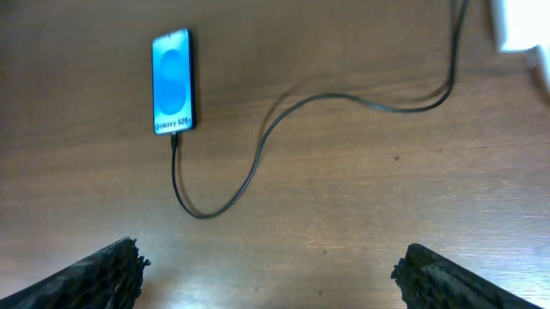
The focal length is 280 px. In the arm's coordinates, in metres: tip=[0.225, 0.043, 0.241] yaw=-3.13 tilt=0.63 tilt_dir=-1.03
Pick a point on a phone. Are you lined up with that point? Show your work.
Phone: pixel (173, 59)
Spot straight below the gripper: (347, 205)
Error right in the image: about -0.261 m
Error up in the image: about 0.219 m
Image right, in the arm's axes = (cos(yaw), sin(yaw)) = (cos(-3.13), sin(-3.13)) = (-1.000, -0.012)
Image up, in the arm's axes = (-sin(yaw), cos(yaw)) = (0.012, -1.000)
Move = error right * image right + error up * image up = -0.261 * (-1.000, -0.012) + 0.219 * (0.012, -1.000) = (0.264, -0.216) m
Goal = tip + move = (0.225, 0.043) + (0.264, -0.216) = (0.489, -0.173) m
Distance to move = sqrt(0.264^2 + (-0.216)^2) = 0.341 m
Lined up (within 0.02 m)? 0.341 >= 0.02, so no
